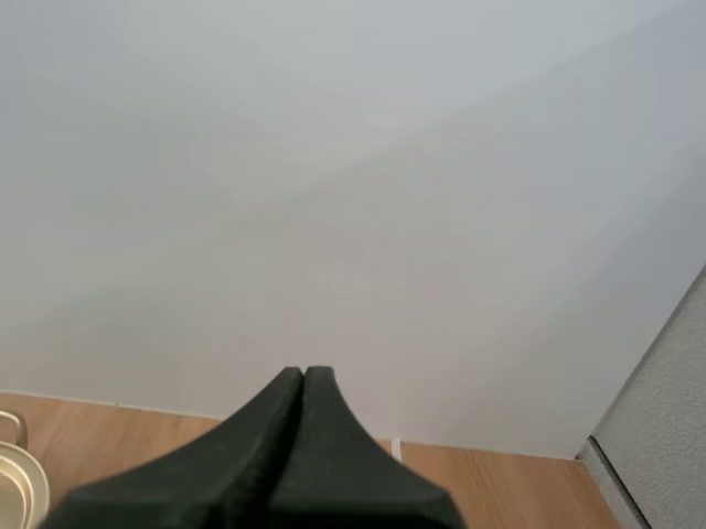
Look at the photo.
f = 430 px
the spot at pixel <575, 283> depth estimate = 45 centimetres
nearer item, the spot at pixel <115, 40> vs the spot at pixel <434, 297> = The spot at pixel <115, 40>
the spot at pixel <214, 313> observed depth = 45 centimetres
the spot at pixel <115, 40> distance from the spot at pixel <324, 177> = 19 centimetres
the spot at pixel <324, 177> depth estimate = 38 centimetres
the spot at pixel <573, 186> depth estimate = 39 centimetres
